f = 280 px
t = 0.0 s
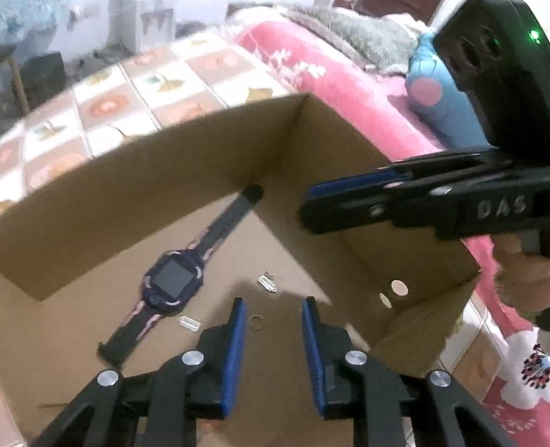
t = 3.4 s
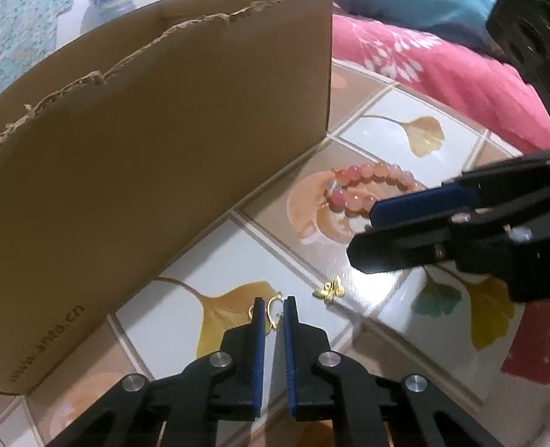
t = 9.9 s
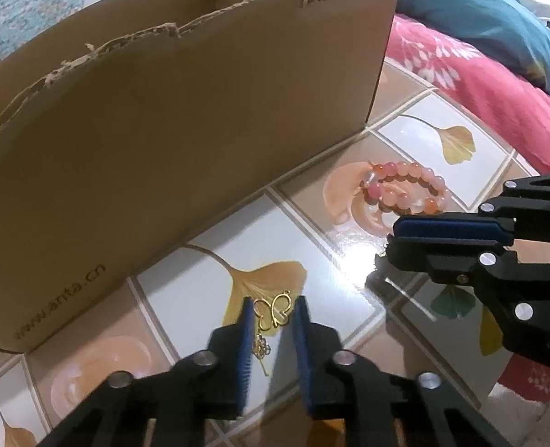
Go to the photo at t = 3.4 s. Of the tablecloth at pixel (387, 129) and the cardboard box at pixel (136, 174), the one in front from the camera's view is the cardboard box.
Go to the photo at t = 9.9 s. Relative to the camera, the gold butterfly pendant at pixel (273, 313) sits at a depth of 5.0 in.
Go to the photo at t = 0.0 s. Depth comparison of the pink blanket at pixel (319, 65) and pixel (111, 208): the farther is the pink blanket at pixel (319, 65).
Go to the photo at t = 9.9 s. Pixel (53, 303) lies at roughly 4.1 in from the camera.
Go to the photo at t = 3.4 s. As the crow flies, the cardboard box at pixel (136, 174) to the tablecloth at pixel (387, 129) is 7.3 in.
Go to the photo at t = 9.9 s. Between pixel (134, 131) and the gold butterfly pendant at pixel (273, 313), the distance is 3.9 in.
